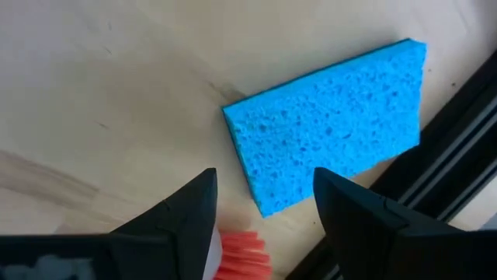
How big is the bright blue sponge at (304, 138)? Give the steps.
Real size ≈ 10.1 cm
Endpoints: (241, 163), (421, 93)
Apparent size = √((421 − 241)² + (163 − 93)²) = 193 px
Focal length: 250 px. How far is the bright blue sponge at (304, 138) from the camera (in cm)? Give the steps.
Depth = focal length × real size / apparent size = 250 × 10.1 / 193 = 13.1 cm
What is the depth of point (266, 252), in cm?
16.9
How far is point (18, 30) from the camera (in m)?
0.086
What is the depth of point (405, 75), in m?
0.124
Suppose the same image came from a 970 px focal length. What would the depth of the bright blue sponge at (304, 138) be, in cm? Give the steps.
Depth = focal length × real size / apparent size = 970 × 10.1 / 193 = 50.8 cm
